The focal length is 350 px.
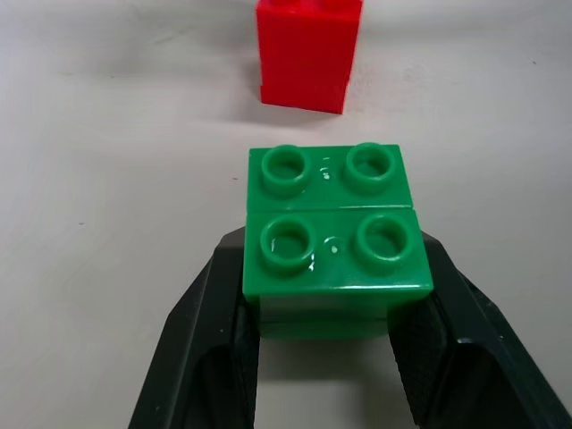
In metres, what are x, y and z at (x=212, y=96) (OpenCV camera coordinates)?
(-0.030, -0.049, 0.143)

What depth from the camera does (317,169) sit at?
0.077 metres

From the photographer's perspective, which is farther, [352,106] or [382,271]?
[352,106]

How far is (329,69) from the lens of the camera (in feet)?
0.396

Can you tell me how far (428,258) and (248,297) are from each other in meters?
0.038

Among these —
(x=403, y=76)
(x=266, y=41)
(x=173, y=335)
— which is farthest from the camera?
(x=403, y=76)

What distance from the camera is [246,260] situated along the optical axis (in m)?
0.066

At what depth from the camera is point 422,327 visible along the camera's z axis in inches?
2.61

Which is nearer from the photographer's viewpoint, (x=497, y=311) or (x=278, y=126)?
(x=497, y=311)

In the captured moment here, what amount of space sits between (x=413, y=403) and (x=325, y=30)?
0.339ft

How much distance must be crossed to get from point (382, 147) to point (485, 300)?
36mm

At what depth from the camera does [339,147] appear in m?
0.079

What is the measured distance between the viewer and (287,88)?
5.19 inches

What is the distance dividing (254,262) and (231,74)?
109 millimetres

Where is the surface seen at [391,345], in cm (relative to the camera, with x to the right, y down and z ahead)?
(2.4, 3.0, 8.0)

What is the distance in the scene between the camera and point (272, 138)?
132 millimetres

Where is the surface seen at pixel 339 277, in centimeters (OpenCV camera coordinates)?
(1.0, 1.1, 6.4)

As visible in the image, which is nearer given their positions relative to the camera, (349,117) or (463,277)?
(463,277)

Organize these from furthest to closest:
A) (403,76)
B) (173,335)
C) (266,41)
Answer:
1. (403,76)
2. (266,41)
3. (173,335)

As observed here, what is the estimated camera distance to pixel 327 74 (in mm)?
123

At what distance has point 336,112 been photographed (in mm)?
137

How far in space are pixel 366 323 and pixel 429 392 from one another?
18 millimetres

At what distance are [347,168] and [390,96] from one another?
8.3cm
